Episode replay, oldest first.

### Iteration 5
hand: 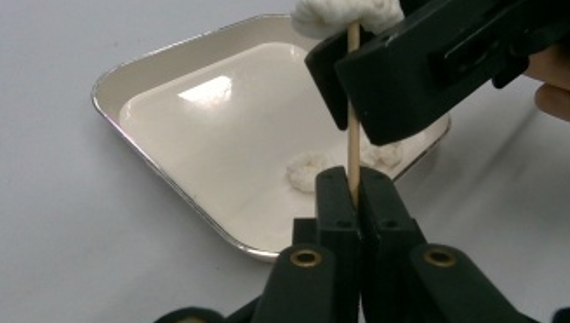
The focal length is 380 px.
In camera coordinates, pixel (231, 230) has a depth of 165 millimeters.
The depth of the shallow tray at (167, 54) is 226 millimeters.
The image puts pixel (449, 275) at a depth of 62 millimeters.
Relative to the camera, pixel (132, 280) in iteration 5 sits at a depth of 148 millimeters.

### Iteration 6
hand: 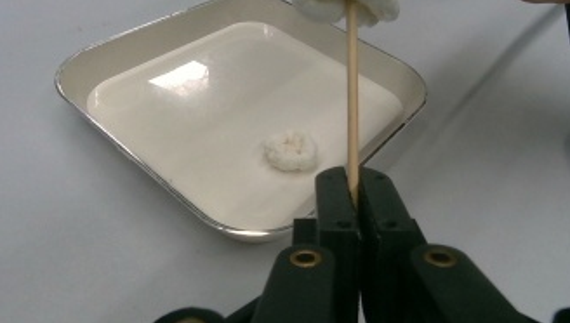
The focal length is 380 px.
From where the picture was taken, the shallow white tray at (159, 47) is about 231 millimeters away.
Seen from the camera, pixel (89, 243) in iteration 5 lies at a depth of 158 millimeters.
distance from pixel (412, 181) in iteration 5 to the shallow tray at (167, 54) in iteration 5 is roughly 156 millimeters
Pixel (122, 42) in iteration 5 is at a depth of 260 millimeters.
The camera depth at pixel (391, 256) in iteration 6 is 72 millimeters.
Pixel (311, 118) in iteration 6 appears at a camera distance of 206 millimeters.
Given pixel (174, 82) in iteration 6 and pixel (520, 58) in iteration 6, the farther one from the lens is pixel (520, 58) in iteration 6.
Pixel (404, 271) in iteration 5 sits 70 millimeters from the camera.
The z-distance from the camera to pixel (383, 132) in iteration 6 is 202 millimeters.
